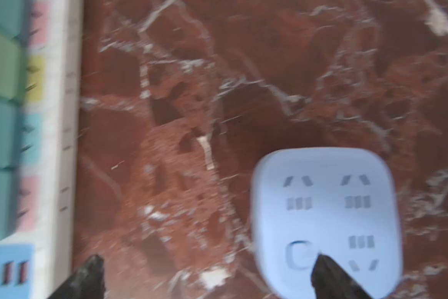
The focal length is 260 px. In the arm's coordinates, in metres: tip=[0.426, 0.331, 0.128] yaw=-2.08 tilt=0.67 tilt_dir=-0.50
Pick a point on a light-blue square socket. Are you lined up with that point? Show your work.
Light-blue square socket: pixel (325, 225)
Spot straight below the gripper: (203, 216)
Offset right in the image ≈ 0.086 m
Offset up in the image ≈ -0.002 m
Image right, in the arm's axes = (cos(yaw), sin(yaw)) = (cos(-2.08), sin(-2.08)) = (-0.487, -0.873)
Image up, in the arm's axes = (-sin(yaw), cos(yaw)) = (0.873, -0.487)
Move = offset right * image right + offset up * image up = 0.086 * (-0.487, -0.873) + (-0.002) * (0.873, -0.487) = (-0.044, -0.074) m
Target = tip + move = (0.426, 0.331) + (-0.044, -0.074) = (0.382, 0.257) m
Distance to move = sqrt((-0.044)^2 + (-0.074)^2) = 0.086 m
Lined up (within 0.02 m)? 0.086 >= 0.02, so no
